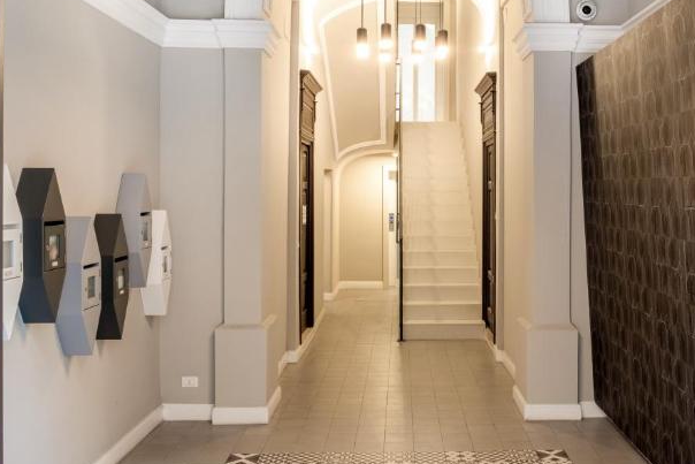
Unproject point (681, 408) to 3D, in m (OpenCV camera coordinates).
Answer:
(1.88, 0.99, 4.03)

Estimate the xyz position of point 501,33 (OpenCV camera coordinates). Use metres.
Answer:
(1.55, -2.00, 7.30)

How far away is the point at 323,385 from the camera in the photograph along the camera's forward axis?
7008mm

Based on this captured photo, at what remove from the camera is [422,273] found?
10.2 metres

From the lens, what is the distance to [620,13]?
18.2ft

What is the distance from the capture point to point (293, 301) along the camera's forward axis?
7903mm

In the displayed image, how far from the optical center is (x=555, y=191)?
225 inches

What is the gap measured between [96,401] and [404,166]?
8179 millimetres

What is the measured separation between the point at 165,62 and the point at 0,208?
3.98 meters

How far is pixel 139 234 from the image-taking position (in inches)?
196

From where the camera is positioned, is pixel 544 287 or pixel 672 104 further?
pixel 544 287

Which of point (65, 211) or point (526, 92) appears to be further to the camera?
point (526, 92)

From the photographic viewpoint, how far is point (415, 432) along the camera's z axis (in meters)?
5.54

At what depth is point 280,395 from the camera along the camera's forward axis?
651 centimetres

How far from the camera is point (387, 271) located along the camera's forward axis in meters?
14.7

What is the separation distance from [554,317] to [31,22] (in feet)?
13.5

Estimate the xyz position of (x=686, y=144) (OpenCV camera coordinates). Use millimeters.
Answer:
(1845, -476, 3871)

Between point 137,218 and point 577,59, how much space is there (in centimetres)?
348

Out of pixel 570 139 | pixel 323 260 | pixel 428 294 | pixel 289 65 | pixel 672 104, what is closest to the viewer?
pixel 672 104

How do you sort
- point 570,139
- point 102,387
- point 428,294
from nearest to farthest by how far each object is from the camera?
point 102,387 → point 570,139 → point 428,294

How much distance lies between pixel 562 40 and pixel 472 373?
11.2 ft

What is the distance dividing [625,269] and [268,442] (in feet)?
9.11

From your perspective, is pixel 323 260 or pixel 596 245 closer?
pixel 596 245
